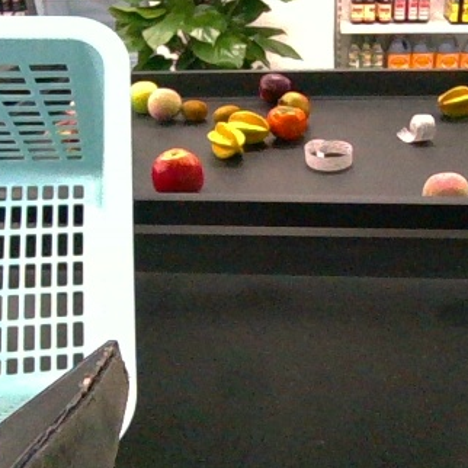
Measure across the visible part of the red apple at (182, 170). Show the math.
Actual size ≈ 9.1 cm
Opposite edges: (151, 170), (202, 170)
Apparent size = 202 − 151 = 51 px
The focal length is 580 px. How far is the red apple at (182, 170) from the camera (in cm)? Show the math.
Depth = focal length × actual size / apparent size = 580 × 9.1 / 51 = 103.5 cm
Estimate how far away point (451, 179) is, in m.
1.001
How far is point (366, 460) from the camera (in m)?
0.586
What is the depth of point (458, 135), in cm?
129.4
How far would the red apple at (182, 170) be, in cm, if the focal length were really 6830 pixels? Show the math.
Depth = focal length × actual size / apparent size = 6830 × 9.1 / 51 = 1218.7 cm
